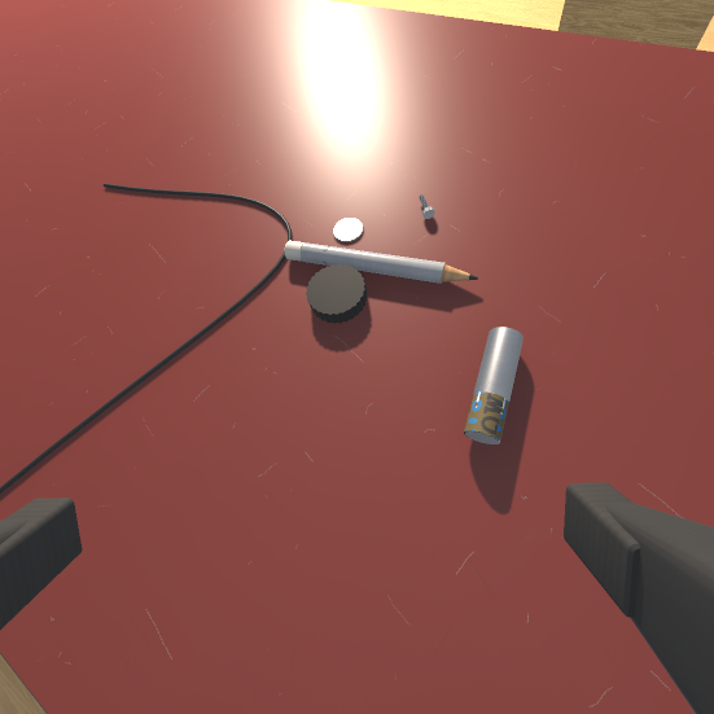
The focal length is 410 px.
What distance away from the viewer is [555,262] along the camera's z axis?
11.60 inches

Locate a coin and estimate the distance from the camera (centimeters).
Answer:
(347, 230), 33.8 centimeters

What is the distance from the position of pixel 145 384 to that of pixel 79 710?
19.2 centimetres

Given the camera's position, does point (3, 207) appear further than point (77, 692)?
Yes

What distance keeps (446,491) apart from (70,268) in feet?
1.234

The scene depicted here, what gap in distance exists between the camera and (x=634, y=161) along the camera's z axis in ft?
1.053

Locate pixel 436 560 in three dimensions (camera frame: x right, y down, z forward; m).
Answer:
(0.043, 0.112, 0.228)

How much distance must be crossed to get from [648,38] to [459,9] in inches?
44.95

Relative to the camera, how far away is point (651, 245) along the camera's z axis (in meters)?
0.288

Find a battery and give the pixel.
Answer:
(494, 386)

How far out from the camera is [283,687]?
0.215 m

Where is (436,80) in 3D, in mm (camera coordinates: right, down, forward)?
(77, -267, 402)

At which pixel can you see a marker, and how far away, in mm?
(376, 262), 304 mm

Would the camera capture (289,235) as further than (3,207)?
No

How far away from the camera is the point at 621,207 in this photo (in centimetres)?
30.5

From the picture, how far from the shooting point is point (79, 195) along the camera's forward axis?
42.1 cm

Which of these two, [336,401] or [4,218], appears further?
[4,218]

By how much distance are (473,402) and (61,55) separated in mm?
712

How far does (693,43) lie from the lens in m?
1.273

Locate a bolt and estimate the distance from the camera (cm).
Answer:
(426, 209), 32.3 cm

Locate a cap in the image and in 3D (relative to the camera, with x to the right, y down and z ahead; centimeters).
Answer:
(337, 293), at (-1.4, -4.6, 29.9)

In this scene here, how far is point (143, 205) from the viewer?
397mm
